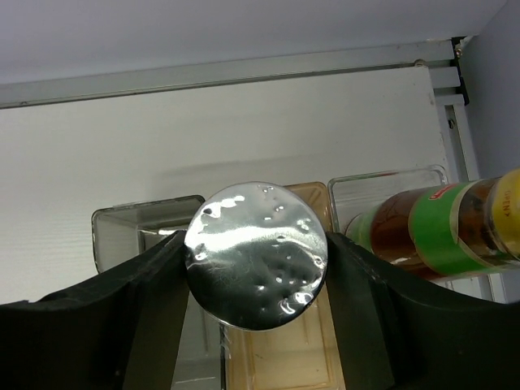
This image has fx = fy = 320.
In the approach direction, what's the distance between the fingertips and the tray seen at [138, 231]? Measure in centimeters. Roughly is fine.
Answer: 7 centimeters
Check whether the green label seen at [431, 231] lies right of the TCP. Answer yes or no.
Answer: Yes
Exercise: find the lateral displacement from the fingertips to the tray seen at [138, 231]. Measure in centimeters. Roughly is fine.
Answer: 10 centimeters to the left
